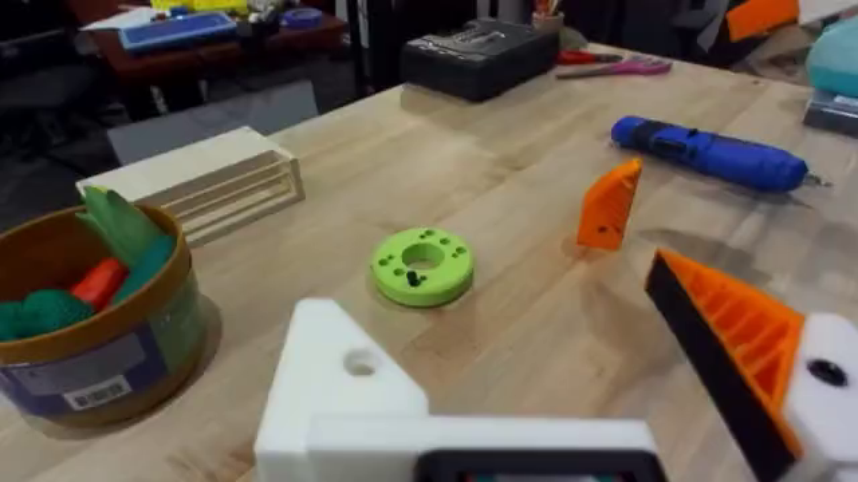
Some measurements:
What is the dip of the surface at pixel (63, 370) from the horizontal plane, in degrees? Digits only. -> 86
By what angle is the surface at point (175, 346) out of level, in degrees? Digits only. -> 86
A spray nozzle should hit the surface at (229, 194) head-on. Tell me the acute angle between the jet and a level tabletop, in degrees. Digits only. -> 4
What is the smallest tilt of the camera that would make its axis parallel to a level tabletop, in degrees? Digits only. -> 38
